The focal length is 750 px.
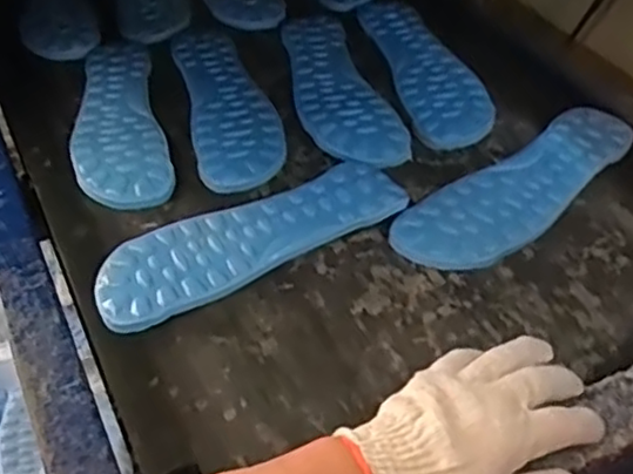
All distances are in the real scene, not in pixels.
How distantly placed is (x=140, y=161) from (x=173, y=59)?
18.3cm

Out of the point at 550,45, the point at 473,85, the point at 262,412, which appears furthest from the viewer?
the point at 550,45

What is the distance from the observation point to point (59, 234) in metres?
0.60

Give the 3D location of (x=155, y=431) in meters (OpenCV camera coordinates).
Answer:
(-0.103, 0.124, 0.469)

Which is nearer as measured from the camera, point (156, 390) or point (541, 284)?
point (156, 390)

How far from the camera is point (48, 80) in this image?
725 millimetres

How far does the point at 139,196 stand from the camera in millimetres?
620

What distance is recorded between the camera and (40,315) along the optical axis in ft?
1.70

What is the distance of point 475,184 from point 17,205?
37.6 centimetres

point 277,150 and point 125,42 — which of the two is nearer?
point 277,150

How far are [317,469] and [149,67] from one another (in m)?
0.52

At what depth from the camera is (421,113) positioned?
0.72m

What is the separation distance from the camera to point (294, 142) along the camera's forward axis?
693 millimetres

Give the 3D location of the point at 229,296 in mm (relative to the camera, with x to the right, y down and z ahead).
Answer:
(-64, 43, 547)

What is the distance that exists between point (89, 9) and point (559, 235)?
0.57 m

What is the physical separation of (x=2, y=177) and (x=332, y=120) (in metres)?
0.29

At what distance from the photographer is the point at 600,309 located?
1.806ft

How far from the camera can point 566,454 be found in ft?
1.47

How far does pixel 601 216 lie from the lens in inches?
24.50

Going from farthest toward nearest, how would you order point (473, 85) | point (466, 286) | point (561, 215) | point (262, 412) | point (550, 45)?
1. point (550, 45)
2. point (473, 85)
3. point (561, 215)
4. point (466, 286)
5. point (262, 412)

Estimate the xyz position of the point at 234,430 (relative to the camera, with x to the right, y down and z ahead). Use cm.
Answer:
(-5.2, 12.2, 46.8)

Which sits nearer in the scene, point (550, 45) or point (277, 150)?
point (277, 150)

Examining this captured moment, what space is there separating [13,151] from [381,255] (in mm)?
405
